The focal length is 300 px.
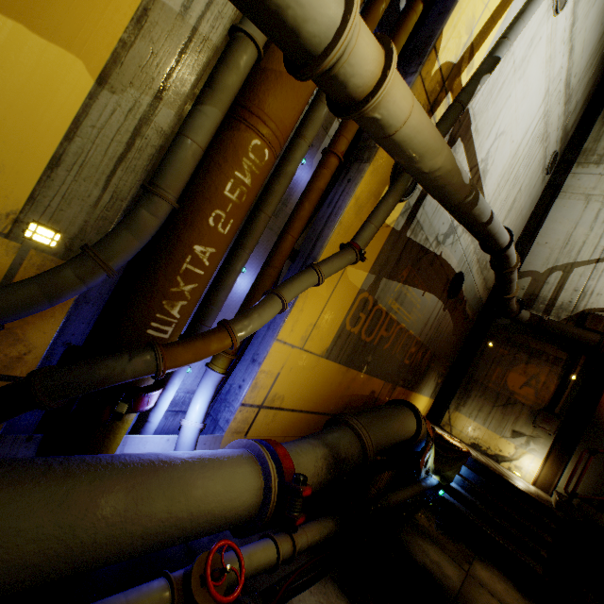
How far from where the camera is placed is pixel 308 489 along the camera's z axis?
132 inches

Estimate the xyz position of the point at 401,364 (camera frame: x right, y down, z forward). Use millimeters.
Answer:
(2627, 1656, 7969)

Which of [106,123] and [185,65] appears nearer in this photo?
[106,123]

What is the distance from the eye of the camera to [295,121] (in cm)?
318

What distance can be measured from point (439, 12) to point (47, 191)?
5.94m

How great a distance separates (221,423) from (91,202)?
329 cm

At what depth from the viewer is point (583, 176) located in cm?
1122

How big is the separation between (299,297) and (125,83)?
2.95 metres

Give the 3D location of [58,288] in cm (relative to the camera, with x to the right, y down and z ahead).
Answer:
(-177, -10, 220)

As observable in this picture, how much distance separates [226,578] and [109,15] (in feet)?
14.2

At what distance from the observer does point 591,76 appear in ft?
35.4

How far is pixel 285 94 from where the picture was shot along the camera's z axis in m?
2.91

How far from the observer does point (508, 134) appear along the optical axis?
754cm

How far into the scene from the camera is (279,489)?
339 centimetres

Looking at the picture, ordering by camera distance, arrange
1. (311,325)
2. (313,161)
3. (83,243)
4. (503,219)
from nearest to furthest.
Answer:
(83,243), (313,161), (311,325), (503,219)

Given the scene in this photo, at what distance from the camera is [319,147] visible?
4.29 metres

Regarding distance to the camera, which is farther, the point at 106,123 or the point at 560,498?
the point at 560,498

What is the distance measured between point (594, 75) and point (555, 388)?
11.4 meters

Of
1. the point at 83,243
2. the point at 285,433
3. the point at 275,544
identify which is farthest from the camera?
the point at 285,433

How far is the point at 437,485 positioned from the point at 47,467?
9.50 meters

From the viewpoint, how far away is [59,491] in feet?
6.32

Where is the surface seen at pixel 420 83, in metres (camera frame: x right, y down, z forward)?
(1.80, -3.33, 4.60)

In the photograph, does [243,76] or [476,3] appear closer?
[243,76]
